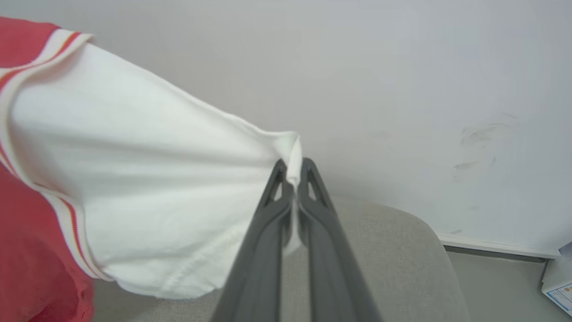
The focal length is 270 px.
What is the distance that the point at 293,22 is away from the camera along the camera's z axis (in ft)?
1.316

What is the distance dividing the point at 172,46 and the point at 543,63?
628mm

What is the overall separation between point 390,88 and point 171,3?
0.385 meters

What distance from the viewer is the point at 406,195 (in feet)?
2.153

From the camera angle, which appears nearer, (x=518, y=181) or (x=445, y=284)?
(x=445, y=284)

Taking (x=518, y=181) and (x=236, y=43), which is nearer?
(x=236, y=43)

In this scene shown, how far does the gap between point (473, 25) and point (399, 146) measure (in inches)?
9.77

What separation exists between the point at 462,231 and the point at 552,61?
502mm

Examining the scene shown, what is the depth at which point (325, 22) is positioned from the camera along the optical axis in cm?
39.8

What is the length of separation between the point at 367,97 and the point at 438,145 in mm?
202

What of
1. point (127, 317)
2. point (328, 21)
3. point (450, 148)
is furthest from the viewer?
point (450, 148)

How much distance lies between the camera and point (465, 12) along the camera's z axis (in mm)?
375

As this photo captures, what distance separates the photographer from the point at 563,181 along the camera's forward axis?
600 millimetres

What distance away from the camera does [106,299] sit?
318 millimetres

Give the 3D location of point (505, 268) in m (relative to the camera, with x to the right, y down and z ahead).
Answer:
(0.686, 0.336, 0.807)

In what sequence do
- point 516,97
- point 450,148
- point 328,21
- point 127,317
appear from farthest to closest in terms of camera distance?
point 450,148 > point 516,97 > point 328,21 > point 127,317

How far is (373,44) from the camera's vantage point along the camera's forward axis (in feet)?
1.363

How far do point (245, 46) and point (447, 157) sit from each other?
1.552 feet

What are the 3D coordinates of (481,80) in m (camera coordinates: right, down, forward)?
(0.342, -0.141, 0.447)

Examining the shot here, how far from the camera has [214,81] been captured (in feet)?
1.575

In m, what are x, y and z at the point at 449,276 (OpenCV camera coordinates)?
(0.264, 0.187, 0.425)

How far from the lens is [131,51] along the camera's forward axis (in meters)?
0.452

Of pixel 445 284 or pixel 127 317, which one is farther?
pixel 445 284
